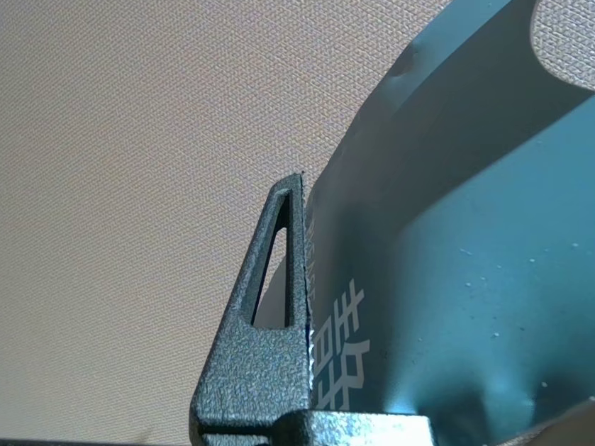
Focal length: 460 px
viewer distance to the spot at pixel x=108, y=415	10 in
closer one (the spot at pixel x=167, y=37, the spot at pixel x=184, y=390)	the spot at pixel x=167, y=37
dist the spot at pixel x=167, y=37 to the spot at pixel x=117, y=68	1 in
